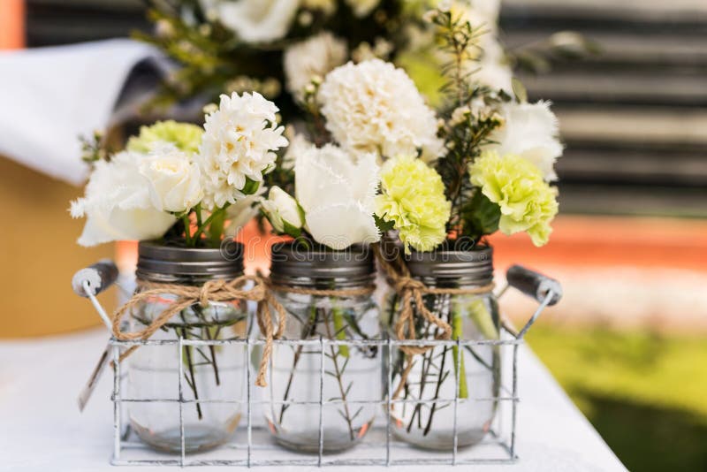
Q1. Width across the glass mason jar at (x=194, y=359), please.
A1. roughly 7.9 centimetres

Q2. How wide is the green carnation at (x=414, y=202) where the fingers would close on it?
A2. About 6.3 centimetres, judging by the image.

Q3. What's the overall length of the glass mason jar at (x=194, y=359)?
A3. I'd put the glass mason jar at (x=194, y=359) at 13.5 centimetres.

Q4. How much length does the metal jar lid at (x=187, y=262) have?
A4. Looks like 6.8 centimetres.

